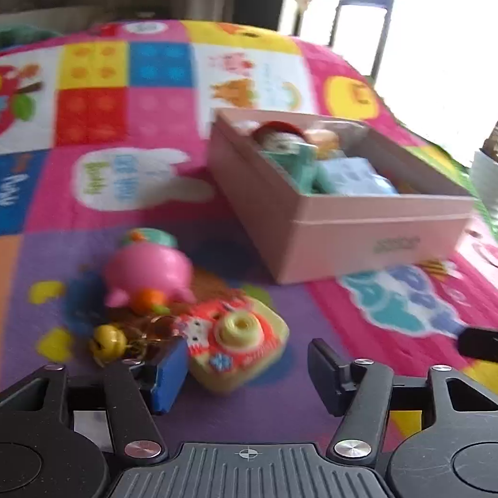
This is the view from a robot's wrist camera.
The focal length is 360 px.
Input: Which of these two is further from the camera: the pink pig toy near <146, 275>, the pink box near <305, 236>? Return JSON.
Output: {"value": "pink box"}
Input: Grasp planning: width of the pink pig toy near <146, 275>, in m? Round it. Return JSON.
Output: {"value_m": 0.05}
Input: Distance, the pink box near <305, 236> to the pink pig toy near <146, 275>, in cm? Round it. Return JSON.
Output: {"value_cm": 10}
